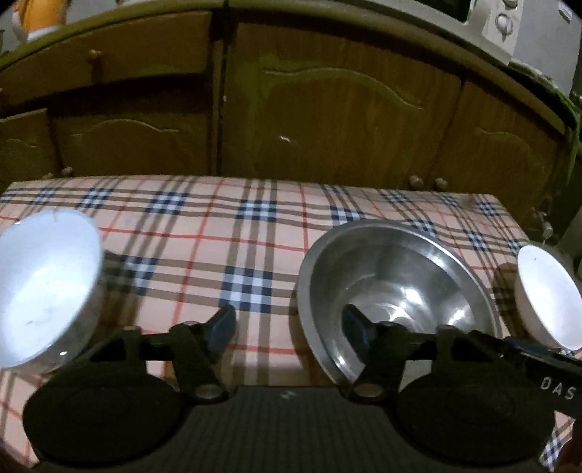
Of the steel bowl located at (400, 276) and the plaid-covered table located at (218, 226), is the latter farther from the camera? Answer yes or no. Yes.
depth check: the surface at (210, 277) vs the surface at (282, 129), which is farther The surface at (282, 129).
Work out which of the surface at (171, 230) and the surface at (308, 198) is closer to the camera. The surface at (171, 230).
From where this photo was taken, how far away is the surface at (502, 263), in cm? 29.3 centimetres.
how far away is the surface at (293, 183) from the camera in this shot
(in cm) 35.7 centimetres.
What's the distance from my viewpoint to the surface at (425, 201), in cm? 37.4 centimetres.
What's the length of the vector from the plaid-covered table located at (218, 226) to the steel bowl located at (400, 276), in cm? 17.3 centimetres.
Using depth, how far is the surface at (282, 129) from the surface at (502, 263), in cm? 38.5 centimetres.
